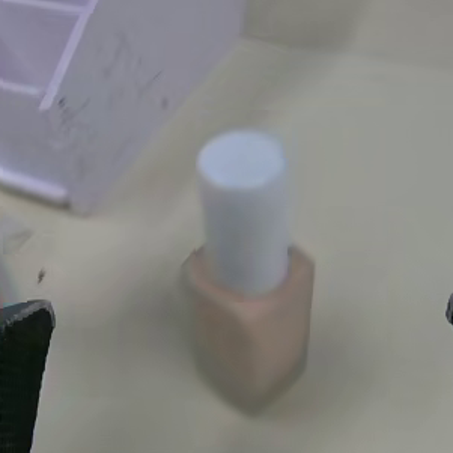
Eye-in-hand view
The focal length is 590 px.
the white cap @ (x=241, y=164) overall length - 1.9 inches
